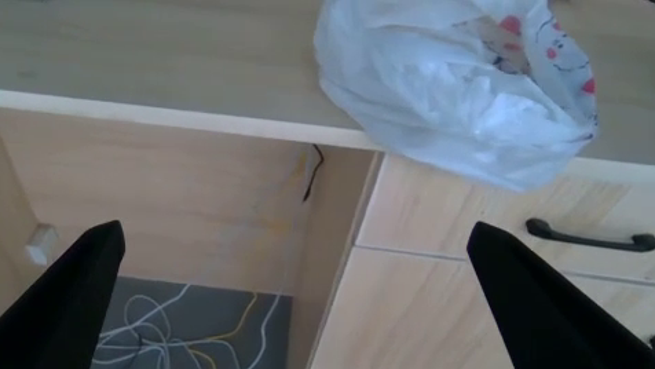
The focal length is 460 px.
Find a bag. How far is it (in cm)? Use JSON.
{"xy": [460, 80], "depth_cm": 32.0}
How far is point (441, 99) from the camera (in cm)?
32.7
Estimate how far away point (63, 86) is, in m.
0.411
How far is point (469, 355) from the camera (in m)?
0.651
